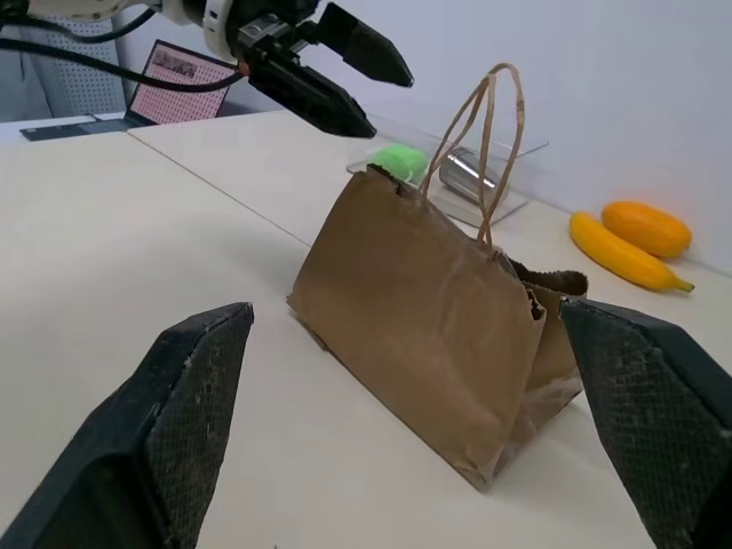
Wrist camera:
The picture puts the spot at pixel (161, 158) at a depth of 64cm.
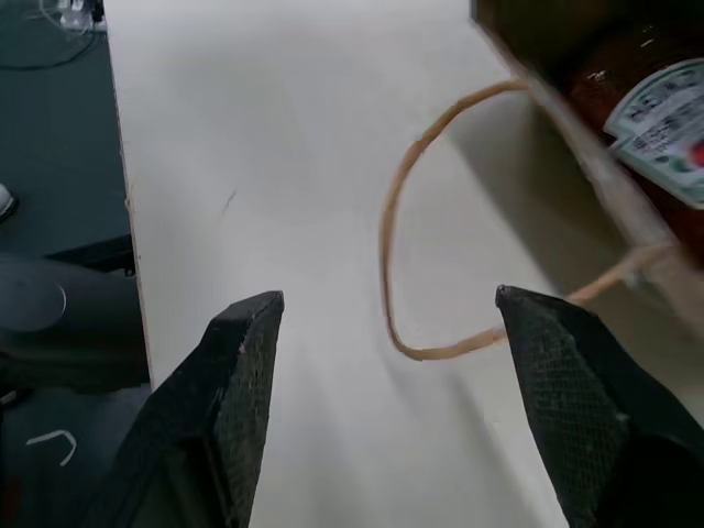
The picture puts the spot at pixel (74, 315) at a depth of 33cm.
